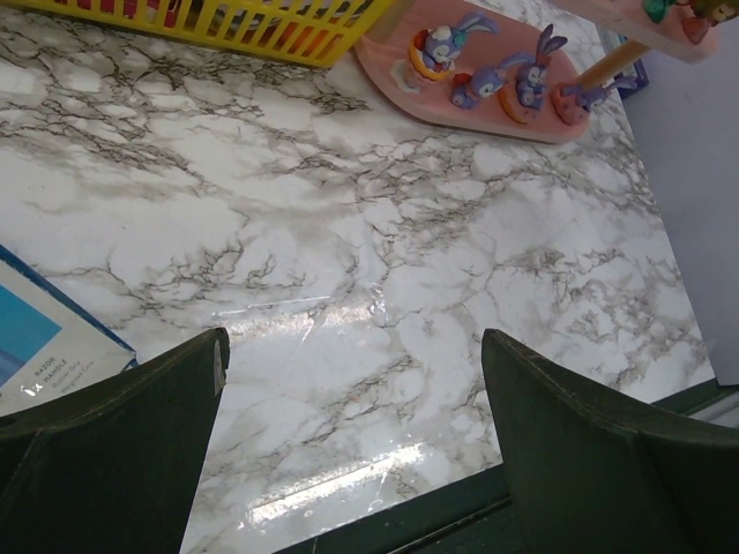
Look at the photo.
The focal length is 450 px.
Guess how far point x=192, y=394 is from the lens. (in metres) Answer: I'd say 0.121 metres.
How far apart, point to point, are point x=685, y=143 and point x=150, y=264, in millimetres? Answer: I get 850 millimetres.
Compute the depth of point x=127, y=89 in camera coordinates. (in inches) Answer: Estimated at 13.7 inches.
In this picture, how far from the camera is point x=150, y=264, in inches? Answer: Looks like 12.7 inches.
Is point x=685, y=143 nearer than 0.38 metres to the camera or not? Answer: Nope.
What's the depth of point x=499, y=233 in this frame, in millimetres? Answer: Approximately 526 millimetres.
